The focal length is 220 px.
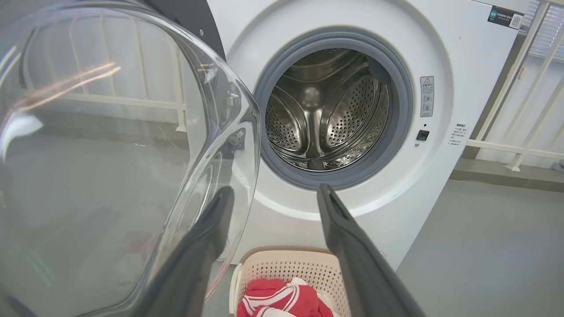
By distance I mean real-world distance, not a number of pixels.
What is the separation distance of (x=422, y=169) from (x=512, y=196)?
117.2 centimetres

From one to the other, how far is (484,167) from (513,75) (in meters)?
0.531

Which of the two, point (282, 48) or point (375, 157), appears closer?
point (282, 48)

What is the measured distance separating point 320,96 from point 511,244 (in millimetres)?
943

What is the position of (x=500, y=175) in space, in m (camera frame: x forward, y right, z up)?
(1.207, 1.265, -0.130)

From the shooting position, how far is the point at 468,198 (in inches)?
42.57

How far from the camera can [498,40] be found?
0.347 metres

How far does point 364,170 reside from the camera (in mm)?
485

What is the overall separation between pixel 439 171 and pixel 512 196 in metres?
1.143

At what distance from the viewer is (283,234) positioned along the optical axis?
541 mm

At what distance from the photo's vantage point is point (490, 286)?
2.067 ft

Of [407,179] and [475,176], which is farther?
[475,176]

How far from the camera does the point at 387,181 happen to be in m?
0.494

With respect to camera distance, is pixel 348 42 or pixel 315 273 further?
pixel 315 273

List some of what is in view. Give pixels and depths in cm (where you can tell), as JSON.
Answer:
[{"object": "glass", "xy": [109, 154]}, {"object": "basket", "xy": [286, 264], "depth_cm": 55.0}]

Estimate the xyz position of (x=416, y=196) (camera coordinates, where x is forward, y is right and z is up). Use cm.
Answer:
(49.1, 30.6, -9.9)

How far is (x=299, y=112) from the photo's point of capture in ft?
2.508

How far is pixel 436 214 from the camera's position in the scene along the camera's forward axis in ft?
3.051
